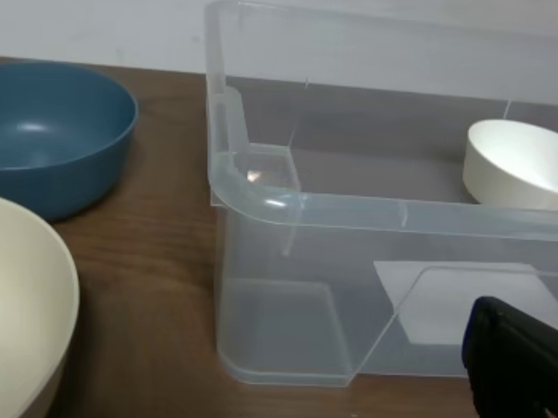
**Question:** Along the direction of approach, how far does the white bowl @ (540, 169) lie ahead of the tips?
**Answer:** approximately 29.8 cm

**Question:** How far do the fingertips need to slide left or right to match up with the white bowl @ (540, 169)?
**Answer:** right 27.3 cm

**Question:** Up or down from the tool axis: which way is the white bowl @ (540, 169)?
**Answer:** down

